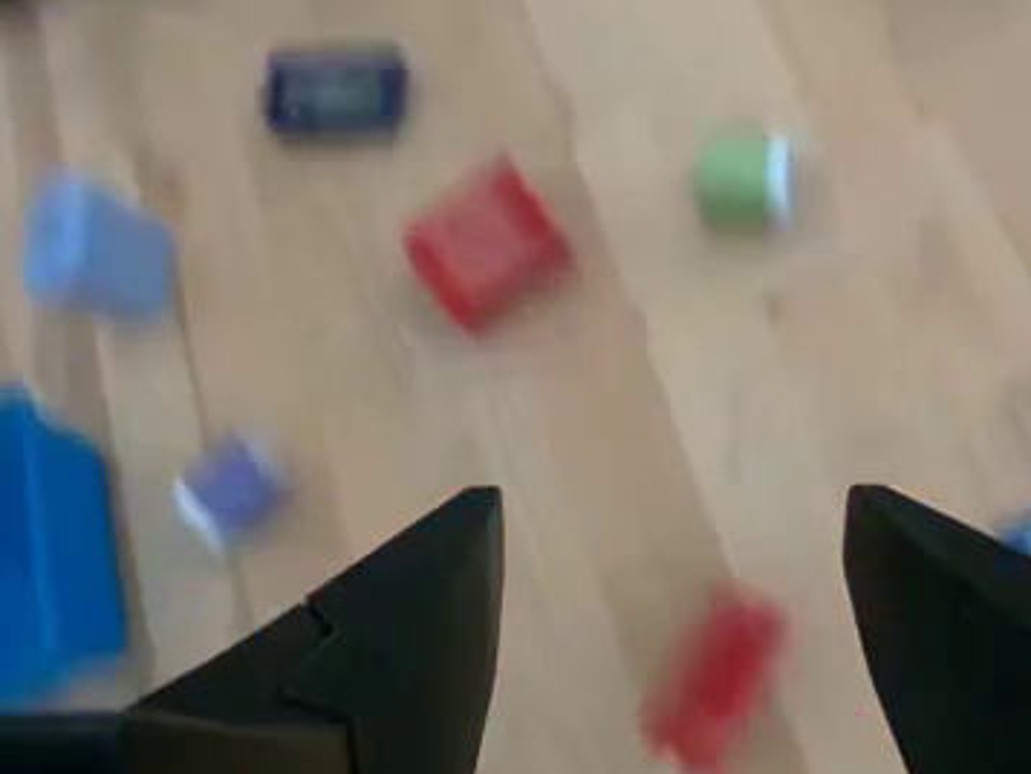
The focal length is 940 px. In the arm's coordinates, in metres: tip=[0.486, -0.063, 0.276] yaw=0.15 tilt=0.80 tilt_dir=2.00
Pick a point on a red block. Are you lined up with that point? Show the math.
Red block: at (714, 680)
Spot straight below the gripper: (802, 678)
Offset right in the picture ≈ -0.026 m
Offset up in the picture ≈ -0.003 m
Picture right, in the arm's axes = (cos(yaw), sin(yaw)) = (cos(0.15), sin(0.15)) = (0.989, 0.149)
Picture up, in the arm's axes = (-sin(yaw), cos(yaw)) = (-0.149, 0.989)
Move = offset right × picture right + offset up × picture up = -0.026 × (0.989, 0.149) + (-0.003) × (-0.149, 0.989) = (-0.025, -0.007) m
New position = tip + move = (0.486, -0.063) + (-0.025, -0.007) = (0.461, -0.070) m
Distance to move = √((-0.025)² + (-0.007)²) = 0.026 m
Lined up (within 0.02 m)? 0.026 ≥ 0.02, so no
